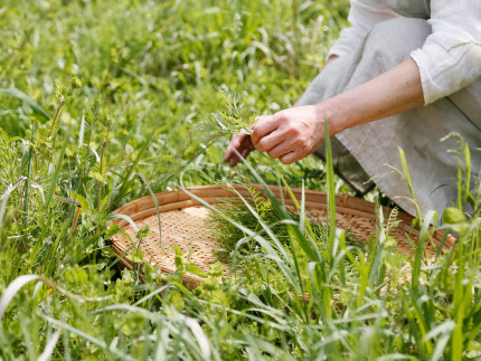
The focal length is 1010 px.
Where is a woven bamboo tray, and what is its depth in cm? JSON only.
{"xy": [203, 246], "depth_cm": 137.0}
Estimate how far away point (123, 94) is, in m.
1.839
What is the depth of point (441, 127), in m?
1.366
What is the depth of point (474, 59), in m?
1.286
